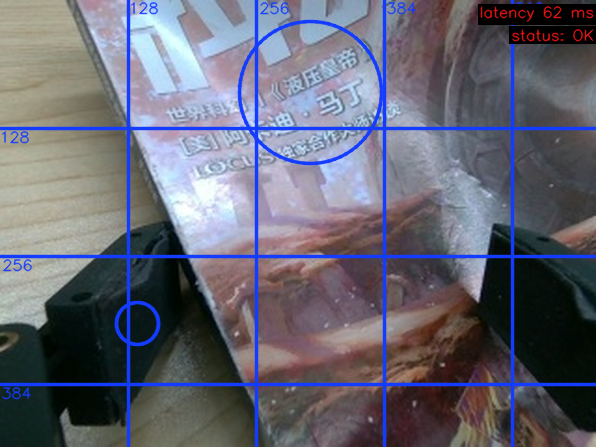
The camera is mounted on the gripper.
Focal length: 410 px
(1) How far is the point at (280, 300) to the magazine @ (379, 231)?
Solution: 1.2 inches.
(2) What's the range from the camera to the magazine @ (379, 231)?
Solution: 3.8 inches.
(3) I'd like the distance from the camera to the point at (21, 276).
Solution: 3.7 inches.
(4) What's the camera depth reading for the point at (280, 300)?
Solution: 3.2 inches.
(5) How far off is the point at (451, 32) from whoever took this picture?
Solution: 4.3 inches.
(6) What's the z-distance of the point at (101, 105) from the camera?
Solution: 5.3 inches.
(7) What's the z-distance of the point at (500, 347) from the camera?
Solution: 3.5 inches.
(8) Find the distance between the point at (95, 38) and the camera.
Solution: 3.5 inches.
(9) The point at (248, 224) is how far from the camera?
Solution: 3.4 inches.
